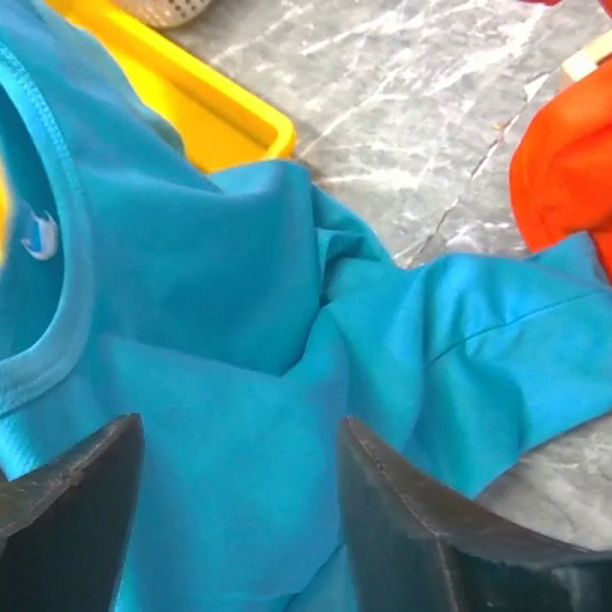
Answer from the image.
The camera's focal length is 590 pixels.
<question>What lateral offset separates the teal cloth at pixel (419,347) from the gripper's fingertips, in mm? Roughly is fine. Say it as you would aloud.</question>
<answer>One hundred six millimetres to the right.</answer>
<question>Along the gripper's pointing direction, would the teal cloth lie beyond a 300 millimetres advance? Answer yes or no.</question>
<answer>No.</answer>
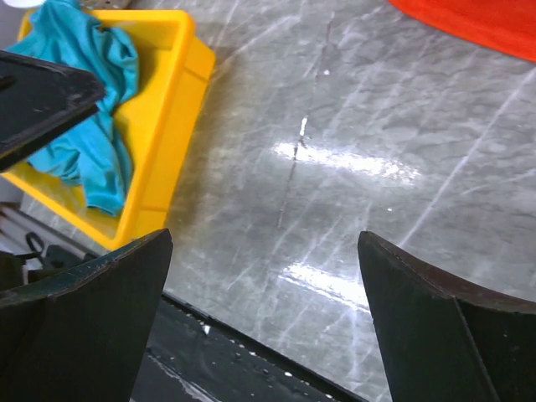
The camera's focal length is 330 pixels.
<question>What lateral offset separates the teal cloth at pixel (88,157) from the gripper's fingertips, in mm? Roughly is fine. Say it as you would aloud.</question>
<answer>Two hundred thirty-one millimetres to the left.</answer>
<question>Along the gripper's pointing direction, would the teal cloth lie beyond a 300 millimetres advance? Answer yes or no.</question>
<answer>No.</answer>
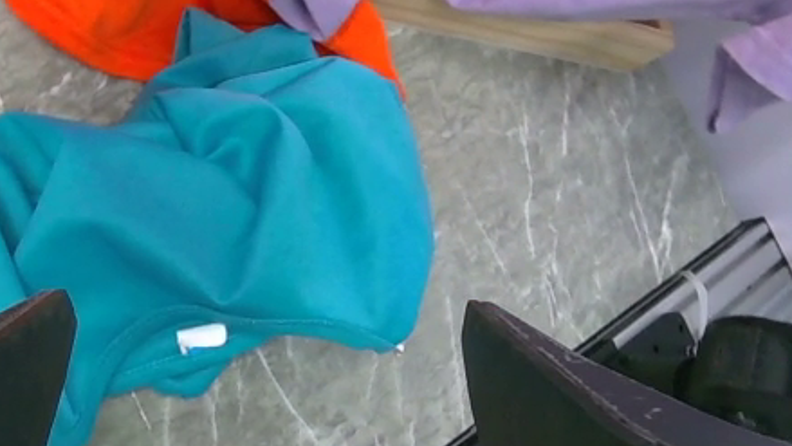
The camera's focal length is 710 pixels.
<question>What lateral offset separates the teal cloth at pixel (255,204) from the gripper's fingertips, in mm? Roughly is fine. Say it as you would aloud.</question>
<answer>Seventeen millimetres to the left.</answer>
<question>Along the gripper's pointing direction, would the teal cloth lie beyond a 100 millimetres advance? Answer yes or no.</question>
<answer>Yes.</answer>
